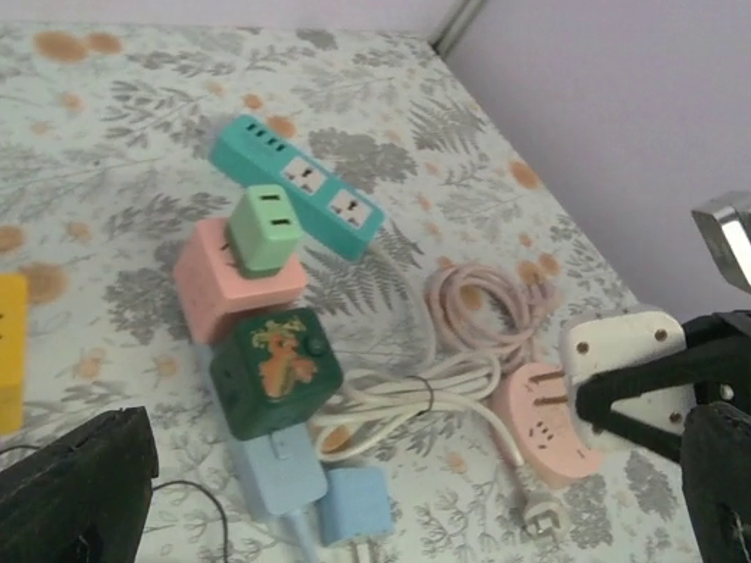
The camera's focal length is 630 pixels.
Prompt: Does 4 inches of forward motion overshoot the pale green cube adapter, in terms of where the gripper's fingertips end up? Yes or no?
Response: No.

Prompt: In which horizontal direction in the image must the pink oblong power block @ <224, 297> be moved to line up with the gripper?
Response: right

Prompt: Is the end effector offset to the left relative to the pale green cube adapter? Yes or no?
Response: No.

